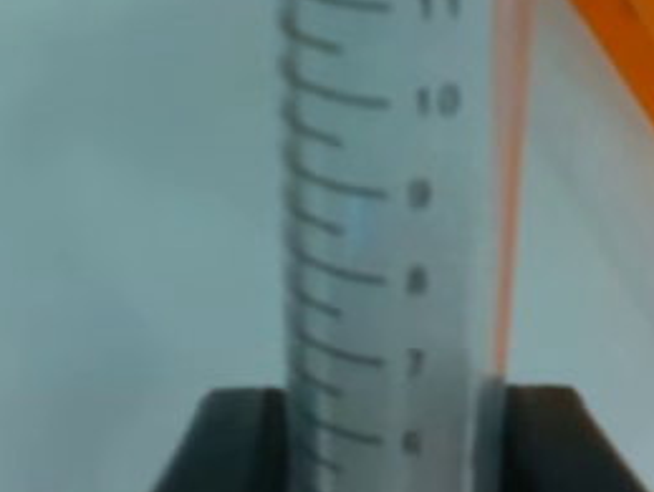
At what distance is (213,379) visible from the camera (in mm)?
329

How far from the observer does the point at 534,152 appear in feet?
1.074

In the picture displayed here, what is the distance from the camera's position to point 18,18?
1.172 ft

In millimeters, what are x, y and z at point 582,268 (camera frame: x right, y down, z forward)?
(53, 5, 320)

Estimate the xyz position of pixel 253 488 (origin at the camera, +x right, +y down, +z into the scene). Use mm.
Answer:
(-5, 15, 98)

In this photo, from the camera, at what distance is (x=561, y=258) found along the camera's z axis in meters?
0.321

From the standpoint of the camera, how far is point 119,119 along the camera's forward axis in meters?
0.347

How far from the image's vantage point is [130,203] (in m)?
0.341

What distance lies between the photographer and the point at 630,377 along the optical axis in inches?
12.32

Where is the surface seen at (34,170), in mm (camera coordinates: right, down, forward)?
(-66, -17, 347)

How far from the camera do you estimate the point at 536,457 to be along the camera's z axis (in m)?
0.101

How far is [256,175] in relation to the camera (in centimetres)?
33.8
